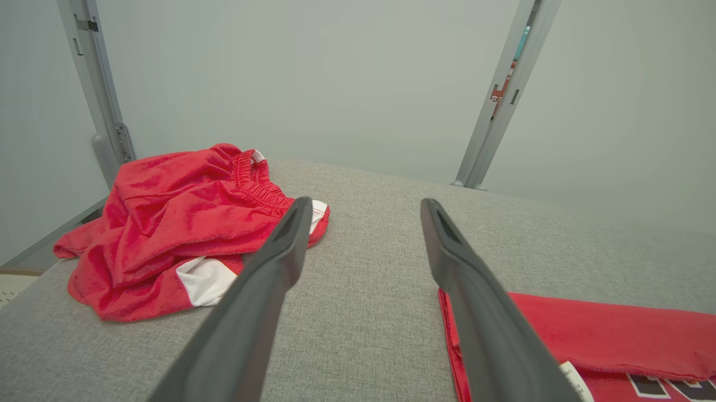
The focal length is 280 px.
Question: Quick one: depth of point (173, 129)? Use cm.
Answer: 75.6 centimetres

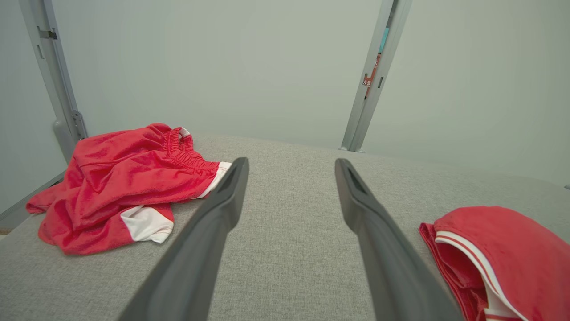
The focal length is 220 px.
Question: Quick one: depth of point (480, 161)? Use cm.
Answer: 79.6 centimetres

